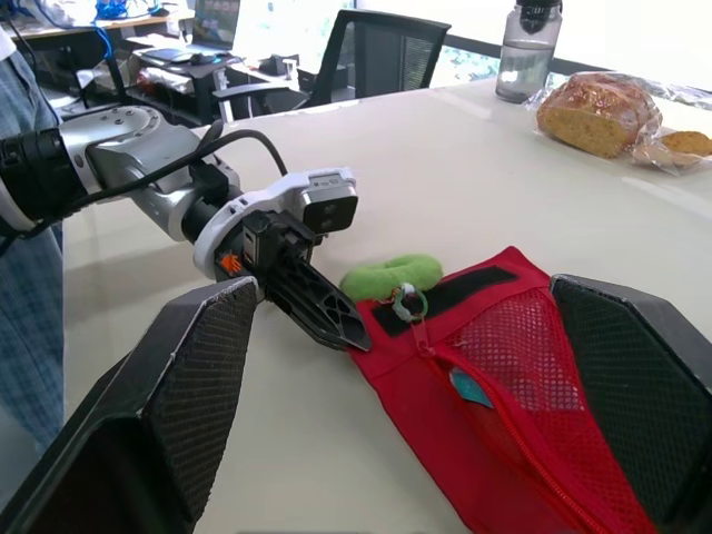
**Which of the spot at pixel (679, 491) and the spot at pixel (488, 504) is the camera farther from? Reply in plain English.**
It would be the spot at pixel (488, 504).

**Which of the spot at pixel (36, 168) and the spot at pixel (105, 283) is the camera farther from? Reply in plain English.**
It would be the spot at pixel (105, 283).

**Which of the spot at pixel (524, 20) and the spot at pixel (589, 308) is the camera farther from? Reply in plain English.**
It would be the spot at pixel (524, 20).

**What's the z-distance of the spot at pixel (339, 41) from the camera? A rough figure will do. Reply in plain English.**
I'd say 112 cm.

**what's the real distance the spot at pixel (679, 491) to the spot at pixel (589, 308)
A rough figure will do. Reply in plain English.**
The distance is about 3 cm.

